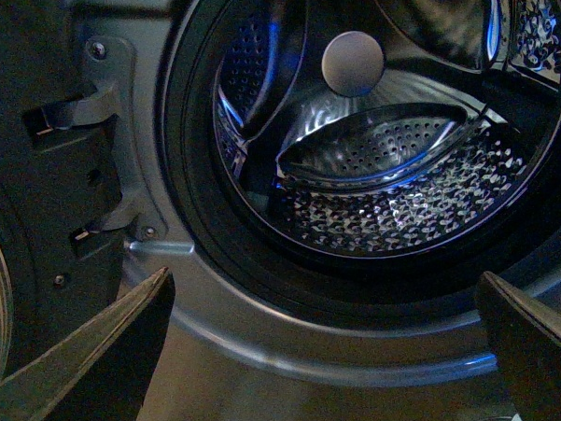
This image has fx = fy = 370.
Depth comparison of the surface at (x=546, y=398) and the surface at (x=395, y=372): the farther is the surface at (x=395, y=372).
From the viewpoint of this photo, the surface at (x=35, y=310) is 9.1 inches away.
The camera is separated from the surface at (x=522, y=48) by 22.3 inches.
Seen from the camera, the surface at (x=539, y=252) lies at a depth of 13.3 inches.
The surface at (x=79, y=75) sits 9.4 inches from the camera.
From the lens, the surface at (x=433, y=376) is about 15.2 inches away.
